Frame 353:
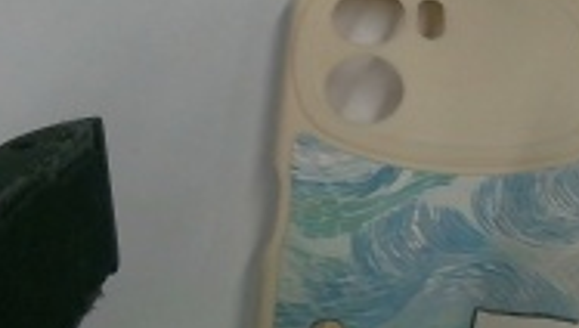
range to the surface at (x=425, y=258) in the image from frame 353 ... 14.0 centimeters.
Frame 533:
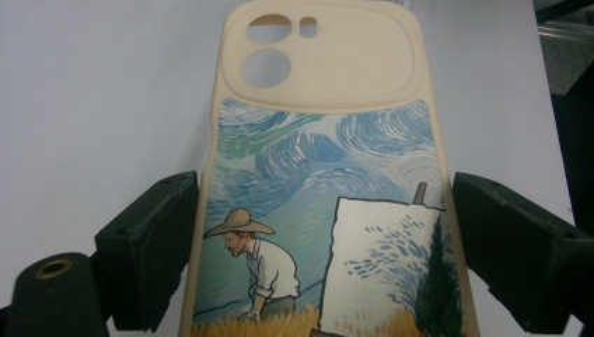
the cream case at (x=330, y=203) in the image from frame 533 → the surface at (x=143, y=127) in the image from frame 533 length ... 19.1 centimeters.
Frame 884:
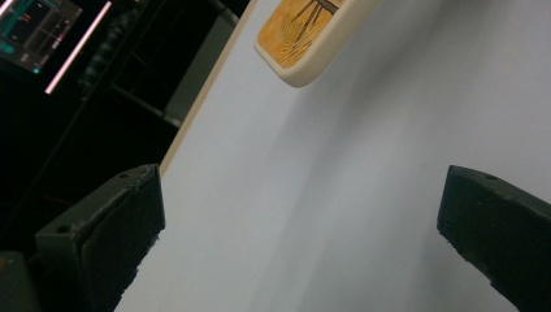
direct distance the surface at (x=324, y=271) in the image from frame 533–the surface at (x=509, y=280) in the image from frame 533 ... 4.2 centimeters.
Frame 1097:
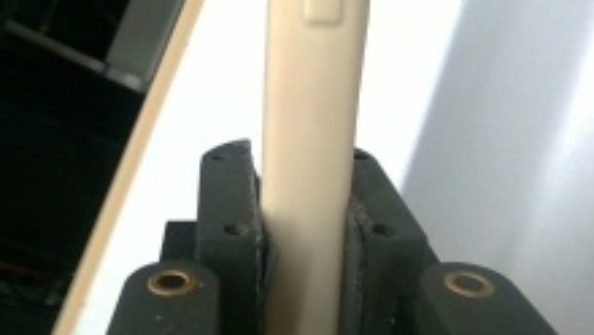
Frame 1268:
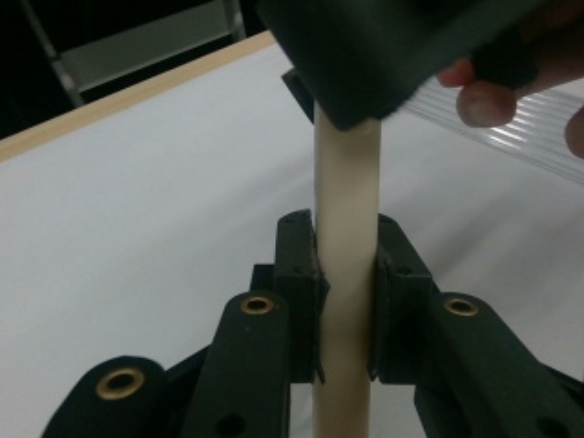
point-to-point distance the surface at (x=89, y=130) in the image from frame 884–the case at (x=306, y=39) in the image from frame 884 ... 147.8 centimeters.
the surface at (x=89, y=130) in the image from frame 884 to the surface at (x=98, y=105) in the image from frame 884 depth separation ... 29.2 centimeters.
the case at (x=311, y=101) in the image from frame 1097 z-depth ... 8.2 centimeters.
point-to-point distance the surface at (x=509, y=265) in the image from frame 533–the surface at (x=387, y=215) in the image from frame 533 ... 2.9 centimeters.
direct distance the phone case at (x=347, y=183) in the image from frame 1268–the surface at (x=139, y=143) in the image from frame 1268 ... 29.3 centimeters.
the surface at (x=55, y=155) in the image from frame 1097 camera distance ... 149.3 centimeters.
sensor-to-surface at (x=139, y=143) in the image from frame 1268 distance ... 33.3 centimeters.
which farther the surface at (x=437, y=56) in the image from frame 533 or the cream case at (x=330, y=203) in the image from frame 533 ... The surface at (x=437, y=56) in the image from frame 533.
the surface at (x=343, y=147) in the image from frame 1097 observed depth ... 8.4 centimeters.
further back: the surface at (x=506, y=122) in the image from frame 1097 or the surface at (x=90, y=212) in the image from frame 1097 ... The surface at (x=90, y=212) in the image from frame 1097.
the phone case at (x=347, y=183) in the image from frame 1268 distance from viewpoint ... 8.1 centimeters.
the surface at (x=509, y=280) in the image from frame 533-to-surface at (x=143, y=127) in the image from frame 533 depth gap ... 15.5 centimeters.
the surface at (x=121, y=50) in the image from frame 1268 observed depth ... 169.1 centimeters.
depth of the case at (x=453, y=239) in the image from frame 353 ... 14.1 centimeters.
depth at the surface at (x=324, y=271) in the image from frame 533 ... 7.5 centimeters.
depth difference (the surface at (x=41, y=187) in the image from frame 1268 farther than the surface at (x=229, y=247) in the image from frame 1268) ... 7.3 centimeters.
